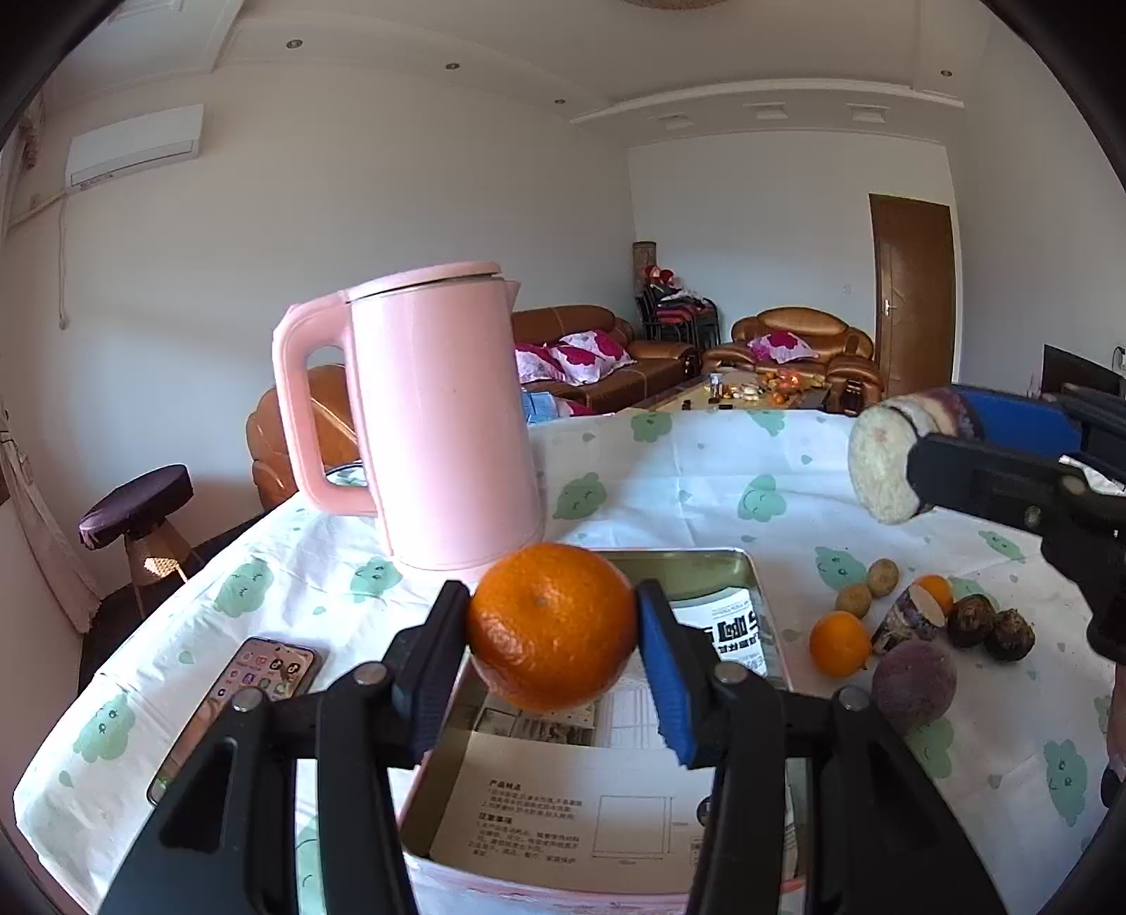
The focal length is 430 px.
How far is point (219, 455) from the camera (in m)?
1.714
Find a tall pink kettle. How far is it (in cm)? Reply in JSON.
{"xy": [451, 490], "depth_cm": 29.7}
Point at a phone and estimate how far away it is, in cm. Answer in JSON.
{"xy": [279, 669], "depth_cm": 21.7}
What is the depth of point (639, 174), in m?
3.792
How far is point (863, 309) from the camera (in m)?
3.023
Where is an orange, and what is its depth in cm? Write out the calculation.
Pixel: (553, 614)
Opposite edges: (467, 634), (636, 619)
Size in the image = sqrt((636 - 467)^2 + (634 - 619)^2) = 170 px
Physical size ≈ 4.2 cm
Distance = focal length * physical size / size in the image = 430 * 4.2 / 170 = 10.6 cm
